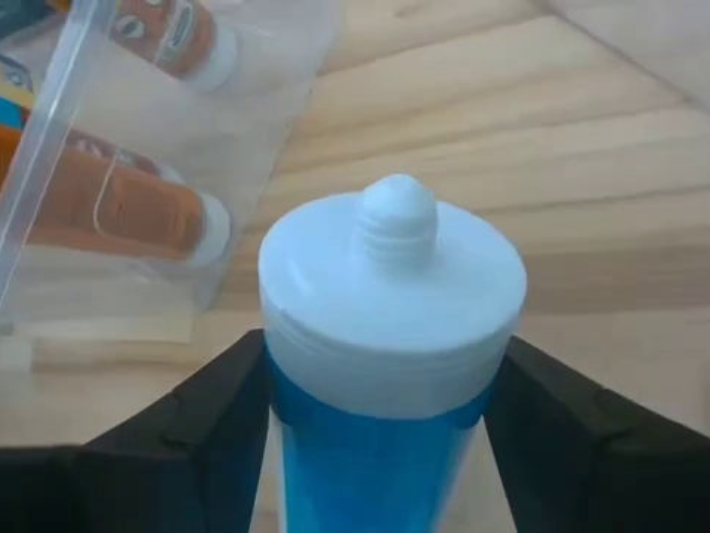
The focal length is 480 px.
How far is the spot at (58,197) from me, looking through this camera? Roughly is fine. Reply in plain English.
In camera coordinates, the spot at (58,197) has a depth of 8 inches.
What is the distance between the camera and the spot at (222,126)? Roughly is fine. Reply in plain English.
The spot at (222,126) appears at a camera distance of 11 inches.
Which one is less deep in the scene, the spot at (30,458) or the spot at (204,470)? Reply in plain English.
In the depth comparison of the spot at (30,458) and the spot at (204,470), the closer one is the spot at (30,458).
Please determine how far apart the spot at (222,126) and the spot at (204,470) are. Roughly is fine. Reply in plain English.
A straight line from the spot at (222,126) to the spot at (204,470) would be 9 inches long.
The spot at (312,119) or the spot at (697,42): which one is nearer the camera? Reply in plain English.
Comparing how far the spot at (312,119) and the spot at (697,42) are from the camera, the nearer is the spot at (697,42).
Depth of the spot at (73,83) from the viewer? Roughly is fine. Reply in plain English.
The distance from the camera to the spot at (73,83) is 7 inches.
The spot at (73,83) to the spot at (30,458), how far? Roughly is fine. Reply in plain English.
The distance of the spot at (73,83) from the spot at (30,458) is about 7 inches.
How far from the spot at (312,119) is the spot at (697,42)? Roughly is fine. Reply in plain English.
In the real scene, the spot at (697,42) and the spot at (312,119) are separated by 7 inches, point to point.
